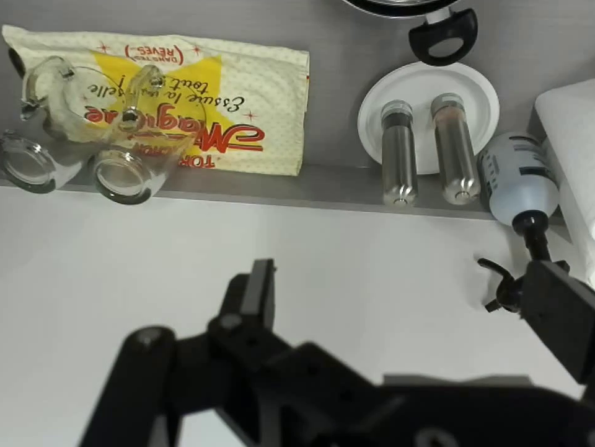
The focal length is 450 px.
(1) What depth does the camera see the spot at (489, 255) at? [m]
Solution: 0.781
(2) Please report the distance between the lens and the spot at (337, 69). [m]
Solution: 0.743
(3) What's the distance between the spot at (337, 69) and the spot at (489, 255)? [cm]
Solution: 41.1
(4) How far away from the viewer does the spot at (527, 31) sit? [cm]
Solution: 65.1
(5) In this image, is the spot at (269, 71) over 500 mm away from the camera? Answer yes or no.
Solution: Yes
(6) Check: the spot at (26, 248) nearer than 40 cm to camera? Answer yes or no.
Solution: No
